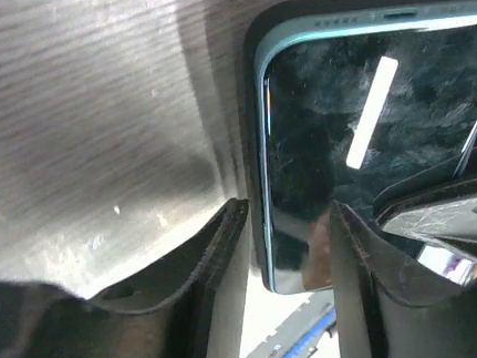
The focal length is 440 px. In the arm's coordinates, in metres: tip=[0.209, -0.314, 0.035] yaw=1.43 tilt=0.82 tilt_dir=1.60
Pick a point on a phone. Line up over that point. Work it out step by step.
Phone: pixel (385, 140)
Going straight down, the gripper lands at: (287, 207)
Offset right in the image ≈ 0.024 m
Offset up in the image ≈ 0.027 m
Image right, in the arm's axes = (cos(yaw), sin(yaw)) = (cos(1.43), sin(1.43)) = (0.140, 0.990)
Image up, in the arm's axes = (-sin(yaw), cos(yaw)) = (-0.990, 0.140)
Move = offset right × image right + offset up × image up = 0.024 × (0.140, 0.990) + 0.027 × (-0.990, 0.140) = (-0.023, 0.028) m
Target = tip + move = (0.209, -0.314) + (-0.023, 0.028) = (0.186, -0.286) m
Length of the move = √((-0.023)² + 0.028²) = 0.036 m
Already lined up (within 0.02 m)? 0.036 ≥ 0.02, so no
